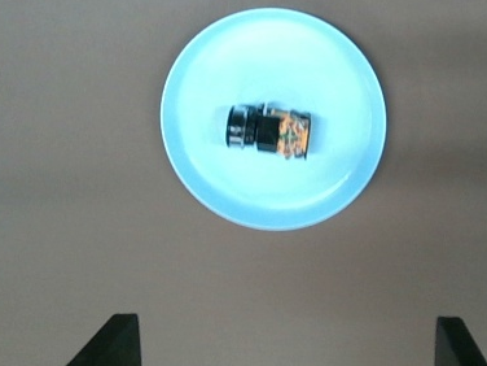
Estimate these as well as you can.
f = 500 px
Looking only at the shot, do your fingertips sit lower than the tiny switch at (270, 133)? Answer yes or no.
yes

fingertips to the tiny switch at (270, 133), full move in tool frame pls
left: 29 millimeters, up: 57 millimeters, forward: 243 millimeters

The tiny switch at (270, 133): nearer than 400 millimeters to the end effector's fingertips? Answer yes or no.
yes

